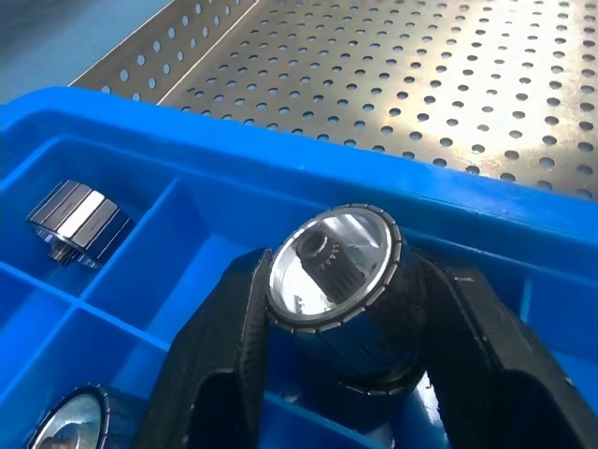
the spot at pixel x=531, y=129 vs the spot at pixel x=34, y=407 nearer: The spot at pixel x=34, y=407
the spot at pixel x=308, y=162 vs the spot at pixel x=9, y=296 farther: The spot at pixel x=9, y=296
measured depth of the metal roller near x=336, y=280: 8.2 centimeters
lens-to-spot at pixel x=144, y=151 distance: 12.4 centimeters
range the metal roller near x=336, y=280 to the spot at pixel x=402, y=434: 4.8 centimeters
the spot at pixel x=356, y=384 z distance from camera: 9.1 centimeters
range to the spot at pixel x=402, y=434: 9.5 centimeters
